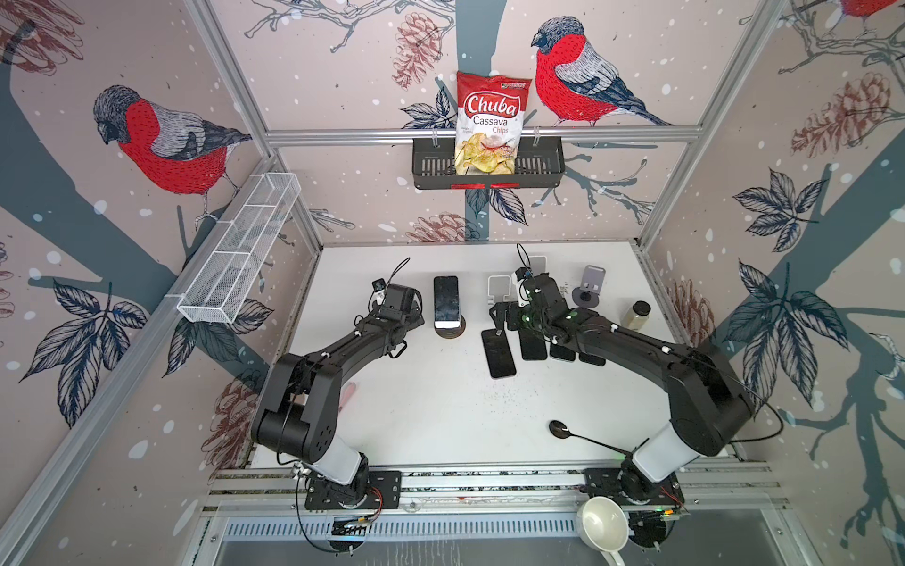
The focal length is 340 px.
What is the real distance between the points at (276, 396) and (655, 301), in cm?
105.4
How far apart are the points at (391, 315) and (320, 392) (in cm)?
26.1
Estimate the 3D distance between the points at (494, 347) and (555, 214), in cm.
53.5
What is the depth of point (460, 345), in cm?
97.5
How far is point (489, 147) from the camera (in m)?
0.88
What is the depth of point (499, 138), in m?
0.88
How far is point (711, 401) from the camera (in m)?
0.45
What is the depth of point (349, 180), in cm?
109.1
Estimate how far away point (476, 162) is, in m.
0.89
